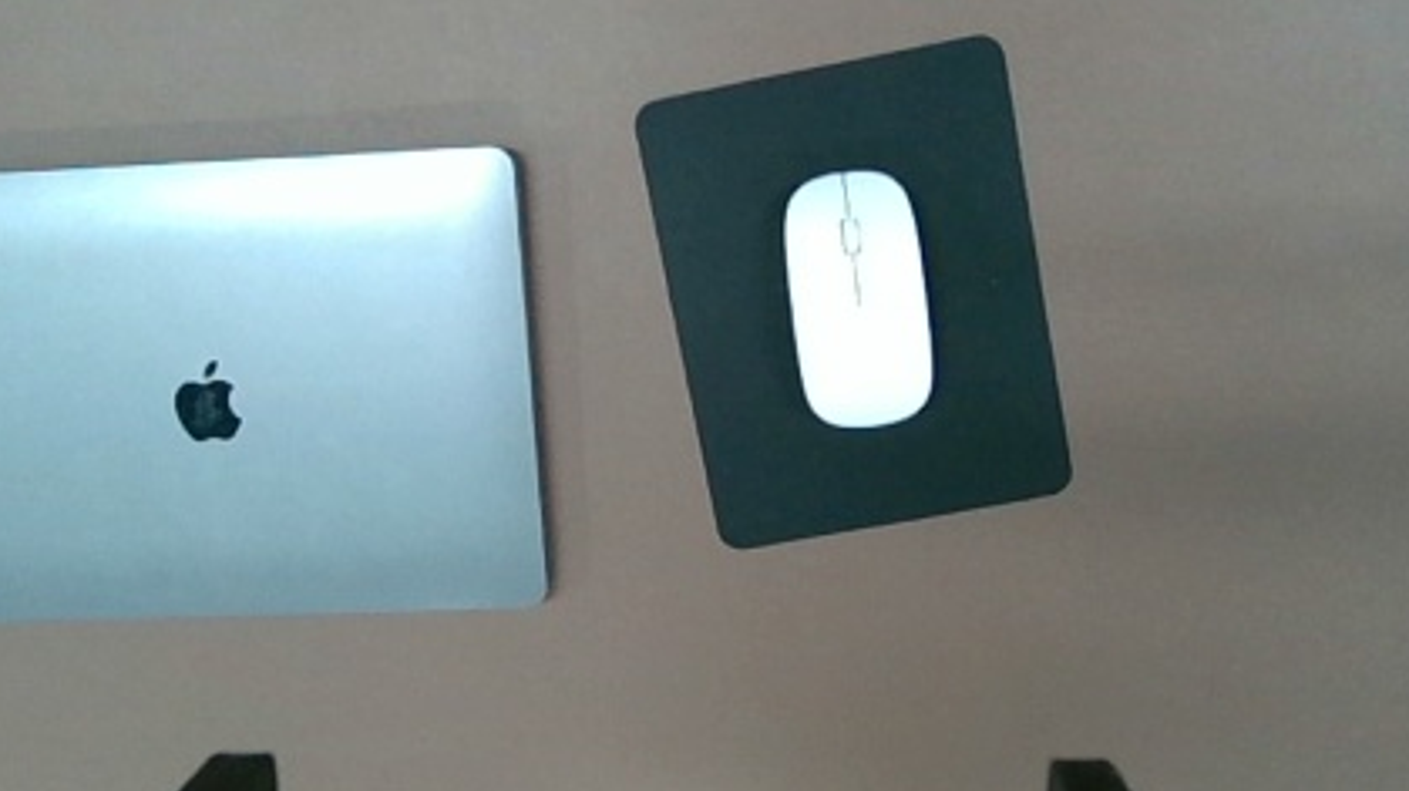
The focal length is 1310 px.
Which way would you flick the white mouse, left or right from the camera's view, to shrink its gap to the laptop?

left

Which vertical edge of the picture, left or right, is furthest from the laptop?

right

